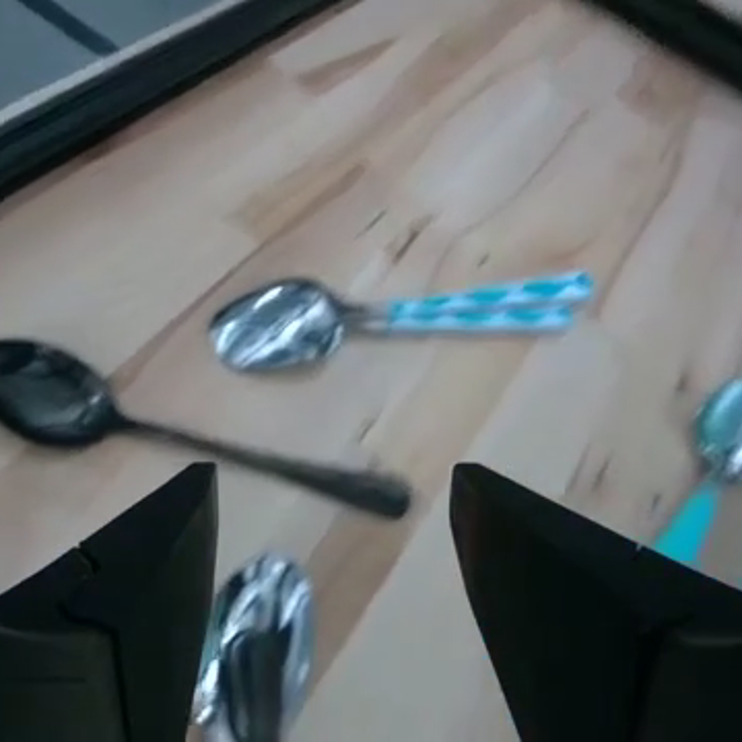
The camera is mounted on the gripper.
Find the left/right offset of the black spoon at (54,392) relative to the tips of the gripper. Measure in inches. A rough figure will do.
3 to the left
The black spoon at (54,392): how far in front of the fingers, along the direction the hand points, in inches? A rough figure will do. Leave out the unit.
5
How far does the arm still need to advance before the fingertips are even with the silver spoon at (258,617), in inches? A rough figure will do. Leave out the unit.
3
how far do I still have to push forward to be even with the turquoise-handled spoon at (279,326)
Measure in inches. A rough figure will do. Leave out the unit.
7
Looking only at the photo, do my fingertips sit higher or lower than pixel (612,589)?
higher
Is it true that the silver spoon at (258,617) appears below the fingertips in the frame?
yes
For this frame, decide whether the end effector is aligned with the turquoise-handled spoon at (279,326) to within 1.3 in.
yes
